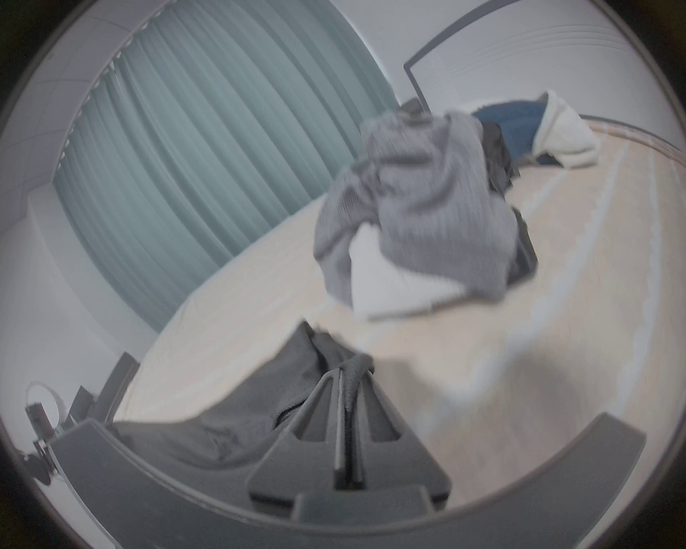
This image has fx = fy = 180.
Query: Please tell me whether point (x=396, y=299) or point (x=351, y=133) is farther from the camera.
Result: point (x=351, y=133)
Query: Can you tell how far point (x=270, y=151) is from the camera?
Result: 1.043m
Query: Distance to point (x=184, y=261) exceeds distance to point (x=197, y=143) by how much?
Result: 0.399m
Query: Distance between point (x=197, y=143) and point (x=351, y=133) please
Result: 1.085m
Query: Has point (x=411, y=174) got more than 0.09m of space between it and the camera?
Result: yes
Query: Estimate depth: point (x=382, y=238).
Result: 0.130m
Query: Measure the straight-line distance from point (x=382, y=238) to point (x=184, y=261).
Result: 1.816m
